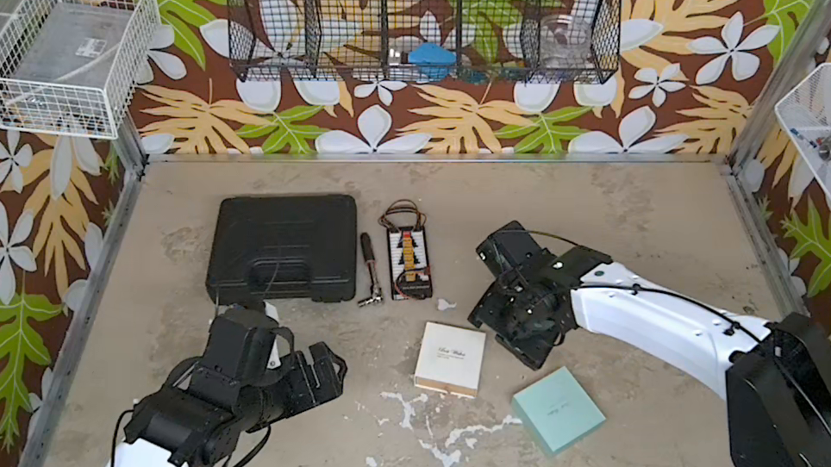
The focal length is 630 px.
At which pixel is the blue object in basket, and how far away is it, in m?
(433, 59), 0.966 m
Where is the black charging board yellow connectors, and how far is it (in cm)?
(410, 277), 104.0 cm
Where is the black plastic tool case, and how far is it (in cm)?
(272, 246), 103.3 cm
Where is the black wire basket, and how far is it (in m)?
(311, 13), 0.986 m
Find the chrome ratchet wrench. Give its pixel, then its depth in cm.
(368, 253), 107.9 cm
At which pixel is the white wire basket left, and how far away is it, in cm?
(63, 52), 86.0 cm
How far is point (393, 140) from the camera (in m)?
1.251
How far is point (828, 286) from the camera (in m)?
1.020
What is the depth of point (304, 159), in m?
1.273
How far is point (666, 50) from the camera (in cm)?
107.7
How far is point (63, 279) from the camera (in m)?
1.027
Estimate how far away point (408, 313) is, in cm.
102.0
